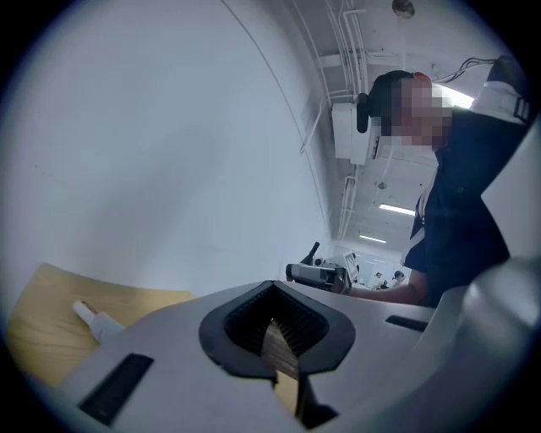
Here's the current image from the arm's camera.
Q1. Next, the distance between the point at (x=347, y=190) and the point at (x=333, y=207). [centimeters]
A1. 152.0

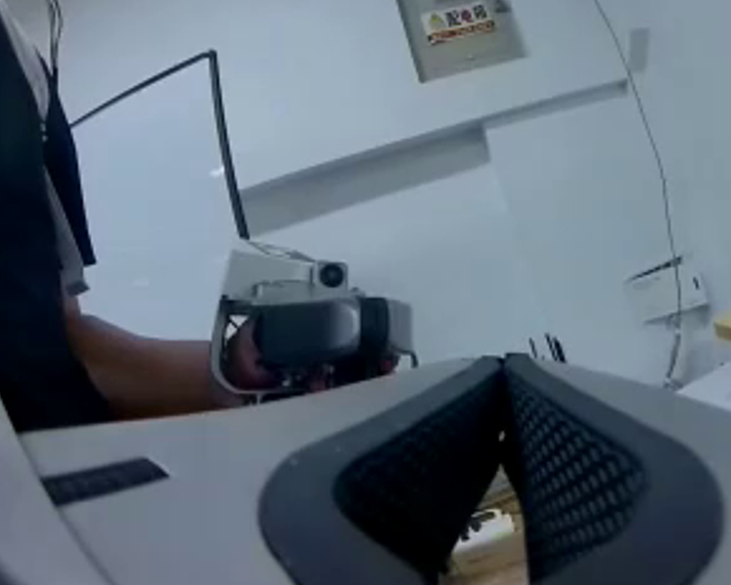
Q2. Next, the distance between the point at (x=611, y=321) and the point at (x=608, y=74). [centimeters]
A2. 104.6

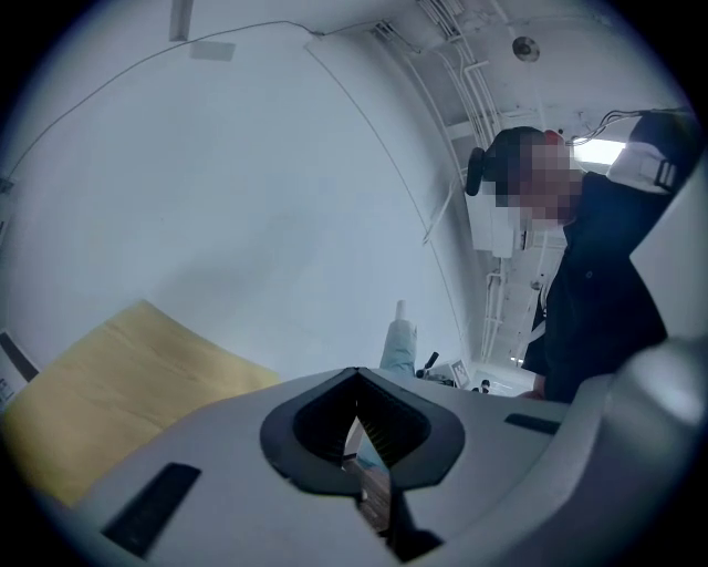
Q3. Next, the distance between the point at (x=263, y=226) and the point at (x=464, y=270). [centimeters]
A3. 266.3

